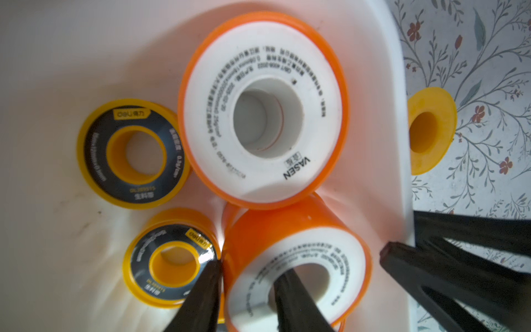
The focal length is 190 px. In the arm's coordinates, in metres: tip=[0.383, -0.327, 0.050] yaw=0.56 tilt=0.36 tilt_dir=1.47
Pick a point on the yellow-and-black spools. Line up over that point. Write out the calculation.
Yellow-and-black spools: at (132, 152)
Spot straight below the gripper: (253, 269)
Offset right in the picture ~ -0.061 m
Offset up in the picture ~ 0.055 m
Picture right, in the arm's axes = (cos(yaw), sin(yaw)) = (cos(0.56), sin(0.56)) = (0.847, 0.531)
Picture up, in the arm's axes = (-sin(yaw), cos(yaw)) = (-0.531, 0.847)
Move = offset right * picture right + offset up * picture up = -0.061 * (0.847, 0.531) + 0.055 * (-0.531, 0.847) = (-0.081, 0.014) m
Goal = tip + move = (0.383, -0.327) + (-0.081, 0.014) = (0.302, -0.313) m
Length of the move = sqrt((-0.081)**2 + 0.014**2) = 0.082 m
Lined up before the move (within 0.02 m)? 0.082 >= 0.02, so no
